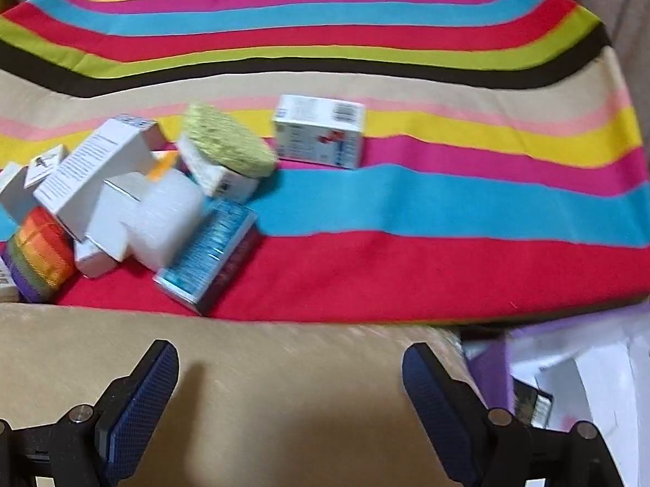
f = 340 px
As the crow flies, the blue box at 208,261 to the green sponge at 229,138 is 8.5 cm.
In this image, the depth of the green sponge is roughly 21.6 cm.
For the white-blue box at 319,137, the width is 6.6 cm.
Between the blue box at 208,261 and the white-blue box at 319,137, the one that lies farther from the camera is the white-blue box.
